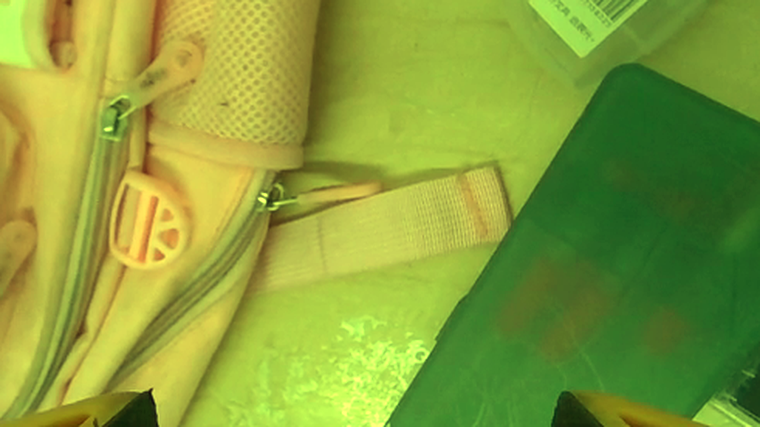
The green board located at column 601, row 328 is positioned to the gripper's right.
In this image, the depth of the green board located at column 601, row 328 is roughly 0.18m.
